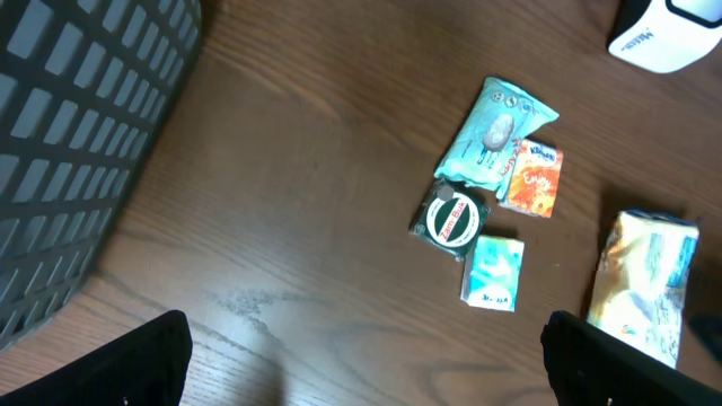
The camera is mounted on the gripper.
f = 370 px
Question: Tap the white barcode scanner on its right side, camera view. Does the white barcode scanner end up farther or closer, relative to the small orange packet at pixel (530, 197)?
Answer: Closer.

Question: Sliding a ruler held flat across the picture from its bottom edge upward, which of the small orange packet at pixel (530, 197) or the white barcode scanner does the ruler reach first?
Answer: The small orange packet.

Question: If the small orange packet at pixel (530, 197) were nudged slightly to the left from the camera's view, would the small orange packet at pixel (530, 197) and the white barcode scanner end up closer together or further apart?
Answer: Further apart.

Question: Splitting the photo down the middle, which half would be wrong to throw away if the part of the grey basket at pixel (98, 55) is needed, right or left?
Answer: Left.

